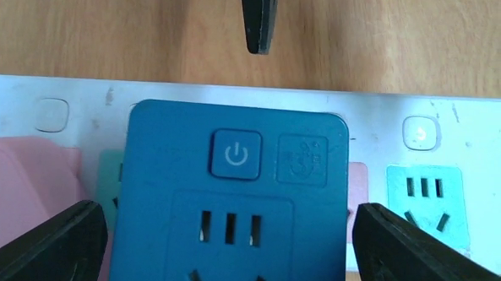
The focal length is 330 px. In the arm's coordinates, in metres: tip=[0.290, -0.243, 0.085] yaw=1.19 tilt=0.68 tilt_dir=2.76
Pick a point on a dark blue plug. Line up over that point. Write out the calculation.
Dark blue plug: at (233, 209)
Where the gripper would land: (230, 220)
Offset right in the picture ≈ 0.001 m
Offset up in the picture ≈ 0.004 m
Picture right, in the arm's axes = (cos(yaw), sin(yaw)) = (cos(1.19), sin(1.19)) = (0.372, 0.928)
Picture up, in the arm's axes = (-sin(yaw), cos(yaw)) = (-0.928, 0.372)
Move = offset right * picture right + offset up * picture up = 0.001 * (0.372, 0.928) + 0.004 * (-0.928, 0.372) = (-0.003, 0.002) m
New position = tip + move = (0.290, -0.243) + (-0.003, 0.002) = (0.287, -0.241) m
Length of the move = sqrt((-0.003)^2 + 0.002^2) = 0.004 m
Lined up before moving (within 0.02 m)? 0.004 < 0.02, so yes
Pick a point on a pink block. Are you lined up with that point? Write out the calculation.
Pink block: at (19, 181)
Where the gripper would land: (230, 220)
Offset right in the picture ≈ -0.071 m
Offset up in the picture ≈ 0.009 m
Picture right, in the arm's axes = (cos(yaw), sin(yaw)) = (cos(1.19), sin(1.19)) = (0.372, 0.928)
Picture up, in the arm's axes = (-sin(yaw), cos(yaw)) = (-0.928, 0.372)
Move = offset right * picture right + offset up * picture up = -0.071 * (0.372, 0.928) + 0.009 * (-0.928, 0.372) = (-0.035, -0.063) m
New position = tip + move = (0.290, -0.243) + (-0.035, -0.063) = (0.255, -0.306) m
Length of the move = sqrt((-0.035)^2 + (-0.063)^2) = 0.072 m
Lined up (within 0.02 m)? 0.072 >= 0.02, so no
